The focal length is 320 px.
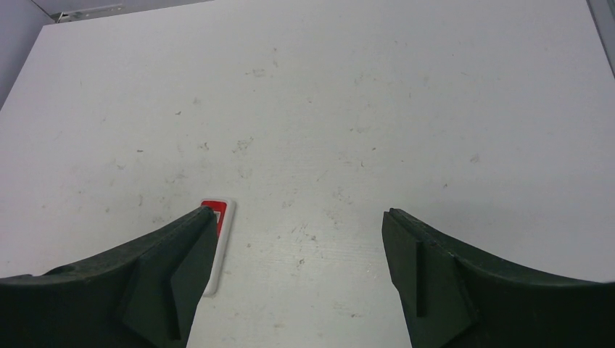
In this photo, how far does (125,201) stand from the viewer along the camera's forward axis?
0.51 meters

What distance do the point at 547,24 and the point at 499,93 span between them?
5.77 inches

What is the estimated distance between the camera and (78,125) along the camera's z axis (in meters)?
0.60

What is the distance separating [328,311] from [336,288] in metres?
0.03

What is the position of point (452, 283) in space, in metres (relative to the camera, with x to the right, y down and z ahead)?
(0.038, 0.029, 0.081)

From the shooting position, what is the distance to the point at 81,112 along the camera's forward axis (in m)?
0.61

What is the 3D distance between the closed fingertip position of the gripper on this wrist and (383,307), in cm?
27.4

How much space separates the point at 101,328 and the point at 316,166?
0.40 meters

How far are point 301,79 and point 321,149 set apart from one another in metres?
0.14

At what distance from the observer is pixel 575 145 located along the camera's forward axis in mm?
390

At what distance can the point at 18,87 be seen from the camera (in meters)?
0.69

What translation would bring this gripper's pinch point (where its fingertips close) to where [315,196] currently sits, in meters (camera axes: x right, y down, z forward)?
(0.017, 0.013, 0.290)

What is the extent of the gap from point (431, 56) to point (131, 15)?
25.75 inches

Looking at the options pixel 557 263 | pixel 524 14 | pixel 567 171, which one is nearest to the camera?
pixel 557 263

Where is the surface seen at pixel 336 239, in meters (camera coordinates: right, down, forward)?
(0.040, 0.086, 0.409)

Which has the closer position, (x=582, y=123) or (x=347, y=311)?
(x=347, y=311)

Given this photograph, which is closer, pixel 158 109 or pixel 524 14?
pixel 524 14

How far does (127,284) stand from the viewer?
0.242ft

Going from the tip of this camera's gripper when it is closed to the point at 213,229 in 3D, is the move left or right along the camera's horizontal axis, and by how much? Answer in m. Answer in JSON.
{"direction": "left", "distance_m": 0.040}

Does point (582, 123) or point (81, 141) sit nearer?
point (582, 123)

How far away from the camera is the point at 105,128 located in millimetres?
582

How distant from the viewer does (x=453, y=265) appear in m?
0.08

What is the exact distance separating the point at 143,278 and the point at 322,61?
505mm

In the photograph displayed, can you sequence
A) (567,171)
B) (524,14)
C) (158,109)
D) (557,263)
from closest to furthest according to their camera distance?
(557,263) → (567,171) → (524,14) → (158,109)

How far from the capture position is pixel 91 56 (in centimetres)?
68.0

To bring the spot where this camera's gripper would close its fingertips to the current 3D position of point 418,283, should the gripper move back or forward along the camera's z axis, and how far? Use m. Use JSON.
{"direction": "back", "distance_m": 0.044}

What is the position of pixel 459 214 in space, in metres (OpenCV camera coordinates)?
(0.191, 0.050, 0.388)
